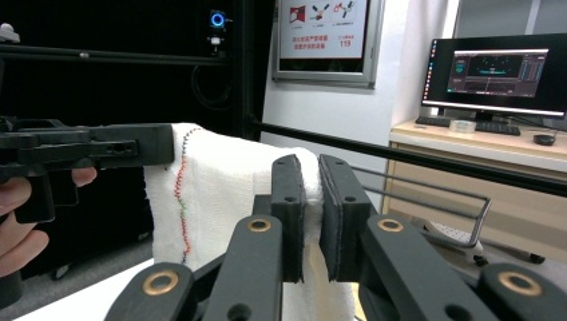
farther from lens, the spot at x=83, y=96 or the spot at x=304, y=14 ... the spot at x=304, y=14
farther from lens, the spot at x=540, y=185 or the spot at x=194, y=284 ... the spot at x=540, y=185
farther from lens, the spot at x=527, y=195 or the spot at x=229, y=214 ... the spot at x=527, y=195
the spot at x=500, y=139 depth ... 1197mm
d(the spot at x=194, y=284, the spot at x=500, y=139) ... 1471mm
